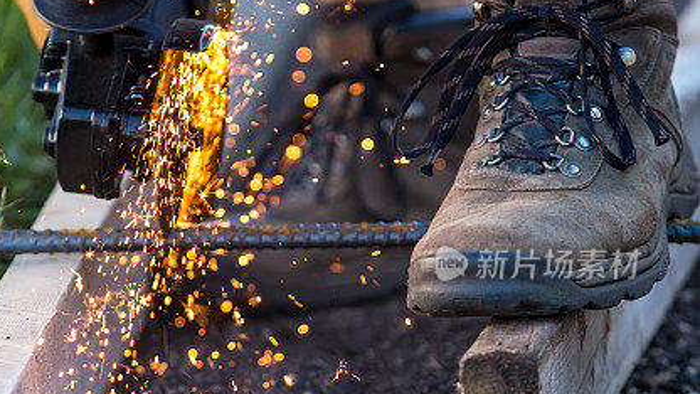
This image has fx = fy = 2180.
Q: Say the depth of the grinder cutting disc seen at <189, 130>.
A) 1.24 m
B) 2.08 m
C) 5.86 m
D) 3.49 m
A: A) 1.24 m
